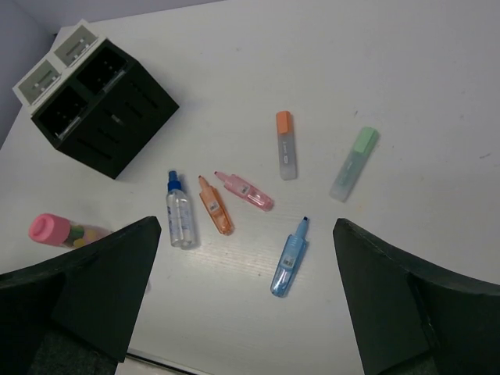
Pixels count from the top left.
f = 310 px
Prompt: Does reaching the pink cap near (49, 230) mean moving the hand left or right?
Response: left

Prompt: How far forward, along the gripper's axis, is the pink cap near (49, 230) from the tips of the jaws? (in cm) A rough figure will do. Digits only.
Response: 14

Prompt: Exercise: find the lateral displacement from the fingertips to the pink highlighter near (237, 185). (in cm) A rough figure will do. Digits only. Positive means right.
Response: -3

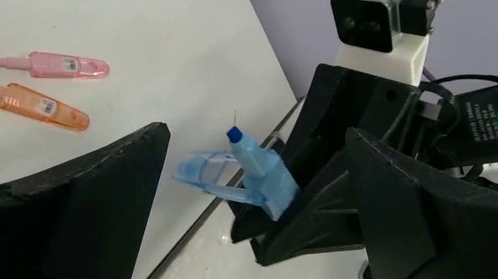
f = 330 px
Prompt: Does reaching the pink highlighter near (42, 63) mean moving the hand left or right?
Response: left

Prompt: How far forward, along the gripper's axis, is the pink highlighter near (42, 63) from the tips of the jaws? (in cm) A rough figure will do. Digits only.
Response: 16

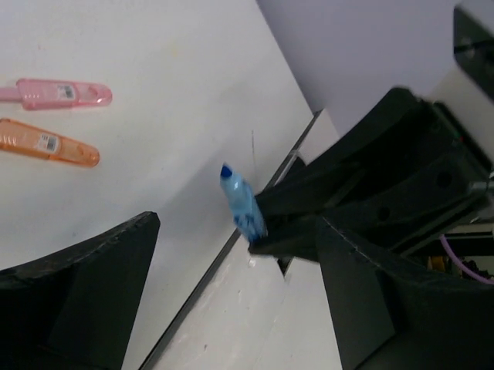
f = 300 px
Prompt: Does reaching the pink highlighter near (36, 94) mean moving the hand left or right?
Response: left

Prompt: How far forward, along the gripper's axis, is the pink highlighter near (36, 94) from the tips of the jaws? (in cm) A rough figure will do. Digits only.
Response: 15

